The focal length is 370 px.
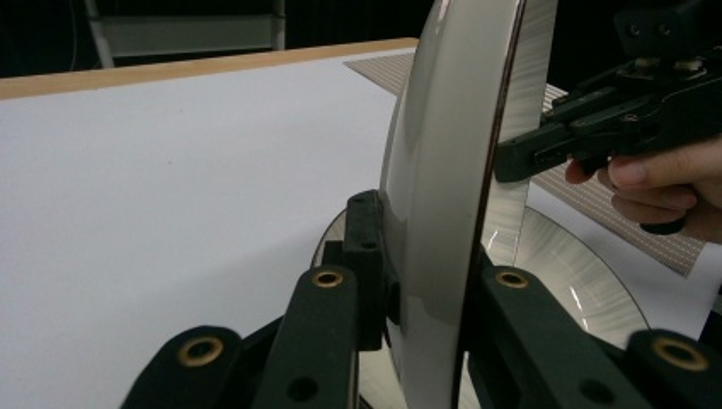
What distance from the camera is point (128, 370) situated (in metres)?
0.18

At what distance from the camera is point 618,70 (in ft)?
0.74

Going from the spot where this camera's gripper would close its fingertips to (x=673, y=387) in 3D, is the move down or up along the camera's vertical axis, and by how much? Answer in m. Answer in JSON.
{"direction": "down", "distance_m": 0.017}

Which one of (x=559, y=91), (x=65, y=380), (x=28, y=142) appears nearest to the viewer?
(x=65, y=380)

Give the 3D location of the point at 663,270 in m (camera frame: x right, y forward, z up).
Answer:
(0.242, 0.294, -0.052)

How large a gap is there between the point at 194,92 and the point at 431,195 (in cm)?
39.9

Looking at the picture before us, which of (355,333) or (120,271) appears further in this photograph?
(120,271)

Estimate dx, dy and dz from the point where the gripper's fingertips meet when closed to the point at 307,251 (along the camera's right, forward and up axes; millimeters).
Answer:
(-46, 138, -24)

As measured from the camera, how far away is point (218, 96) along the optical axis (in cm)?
39.9

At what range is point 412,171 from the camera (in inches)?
2.72

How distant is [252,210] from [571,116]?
0.723 ft

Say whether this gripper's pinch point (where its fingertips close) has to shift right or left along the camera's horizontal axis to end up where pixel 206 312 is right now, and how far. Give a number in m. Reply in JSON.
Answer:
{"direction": "left", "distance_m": 0.096}

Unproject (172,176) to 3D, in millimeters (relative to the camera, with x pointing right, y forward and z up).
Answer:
(-147, 288, 22)

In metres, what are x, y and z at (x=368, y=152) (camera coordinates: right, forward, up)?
(0.007, 0.358, 0.051)

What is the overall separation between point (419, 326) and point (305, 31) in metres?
1.94

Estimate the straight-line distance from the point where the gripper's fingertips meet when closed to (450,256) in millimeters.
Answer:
48

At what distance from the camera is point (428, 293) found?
68mm

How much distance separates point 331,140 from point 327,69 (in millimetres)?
188

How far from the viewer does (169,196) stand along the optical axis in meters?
0.27

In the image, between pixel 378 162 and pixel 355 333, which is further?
pixel 378 162

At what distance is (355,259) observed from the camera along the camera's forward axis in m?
0.08

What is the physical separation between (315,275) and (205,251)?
0.19m

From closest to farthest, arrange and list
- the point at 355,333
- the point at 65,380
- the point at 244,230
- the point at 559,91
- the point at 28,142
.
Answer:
1. the point at 355,333
2. the point at 65,380
3. the point at 244,230
4. the point at 28,142
5. the point at 559,91

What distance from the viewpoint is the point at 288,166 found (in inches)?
12.63

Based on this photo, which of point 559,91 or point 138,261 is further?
point 559,91

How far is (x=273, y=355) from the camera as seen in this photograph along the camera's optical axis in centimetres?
5.3
